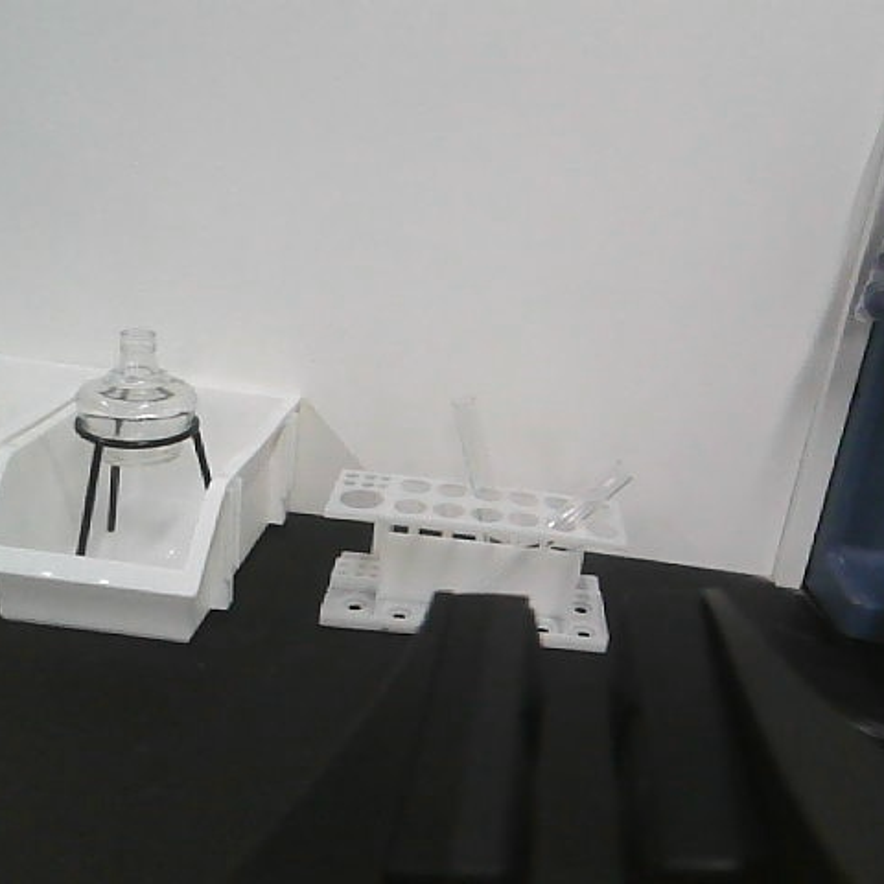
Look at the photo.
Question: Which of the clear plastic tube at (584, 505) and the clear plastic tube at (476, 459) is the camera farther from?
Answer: clear plastic tube at (476, 459)

